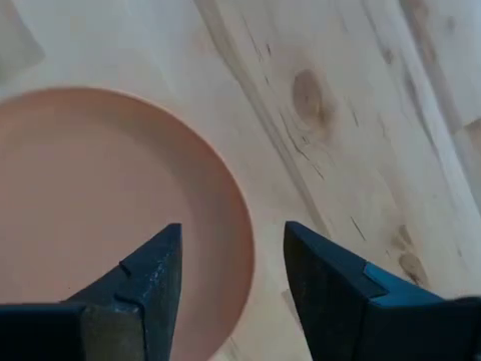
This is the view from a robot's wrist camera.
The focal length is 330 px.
Check whether the end effector's approach axis comes within 0.05 m of the peach plate at [67, 211]. Answer: no
What's the forward offset of the peach plate at [67, 211] from the fingertips along the tool axis? Roughly is fine. Answer: That'd be 0.08 m.
